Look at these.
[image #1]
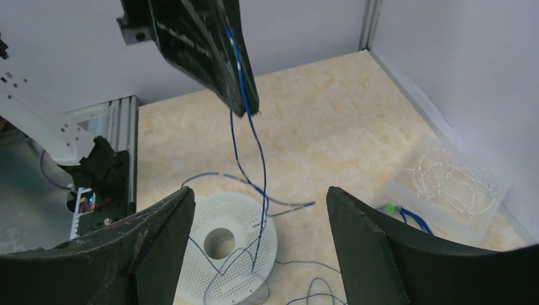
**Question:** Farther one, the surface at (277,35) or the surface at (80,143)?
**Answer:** surface at (277,35)

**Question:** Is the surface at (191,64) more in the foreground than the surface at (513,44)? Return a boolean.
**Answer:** True

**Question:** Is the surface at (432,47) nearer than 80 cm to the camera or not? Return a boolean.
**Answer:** True

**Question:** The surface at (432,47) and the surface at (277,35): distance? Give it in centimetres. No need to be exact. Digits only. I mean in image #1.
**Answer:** 40

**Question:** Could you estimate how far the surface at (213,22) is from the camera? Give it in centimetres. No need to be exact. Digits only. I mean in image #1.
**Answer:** 14

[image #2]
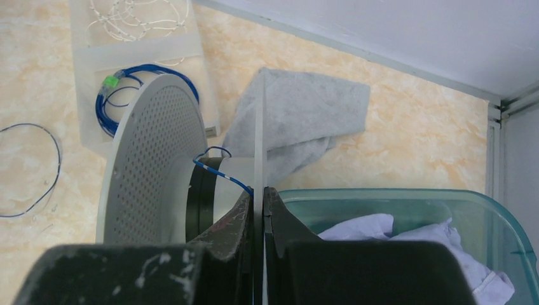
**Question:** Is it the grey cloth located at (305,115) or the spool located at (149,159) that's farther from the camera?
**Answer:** grey cloth

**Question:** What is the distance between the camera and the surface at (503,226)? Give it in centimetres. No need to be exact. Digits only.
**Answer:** 34

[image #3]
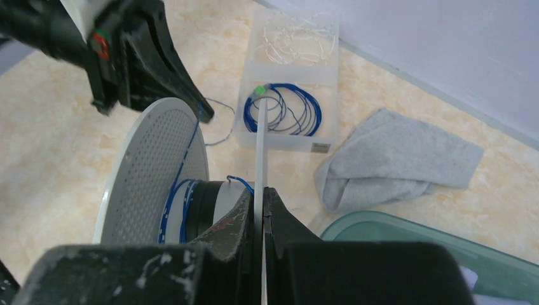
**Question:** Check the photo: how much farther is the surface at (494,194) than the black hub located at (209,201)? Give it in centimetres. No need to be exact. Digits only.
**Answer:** 26

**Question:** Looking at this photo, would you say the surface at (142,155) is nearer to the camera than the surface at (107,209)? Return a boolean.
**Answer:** False

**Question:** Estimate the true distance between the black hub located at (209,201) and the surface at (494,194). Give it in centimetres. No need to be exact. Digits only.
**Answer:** 49

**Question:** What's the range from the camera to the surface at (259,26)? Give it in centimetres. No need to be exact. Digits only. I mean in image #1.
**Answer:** 75

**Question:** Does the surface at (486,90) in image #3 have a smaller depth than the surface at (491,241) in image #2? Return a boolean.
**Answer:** False

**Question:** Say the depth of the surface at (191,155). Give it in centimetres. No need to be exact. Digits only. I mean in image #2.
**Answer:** 21

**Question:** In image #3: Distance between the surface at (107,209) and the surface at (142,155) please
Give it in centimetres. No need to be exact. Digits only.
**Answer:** 4

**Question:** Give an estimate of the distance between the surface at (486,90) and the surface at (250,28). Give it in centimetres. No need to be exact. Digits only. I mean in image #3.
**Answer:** 48

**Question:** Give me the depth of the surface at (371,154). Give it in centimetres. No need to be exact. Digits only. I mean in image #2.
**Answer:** 44

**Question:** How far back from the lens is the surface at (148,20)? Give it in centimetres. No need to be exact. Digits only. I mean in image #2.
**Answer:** 45

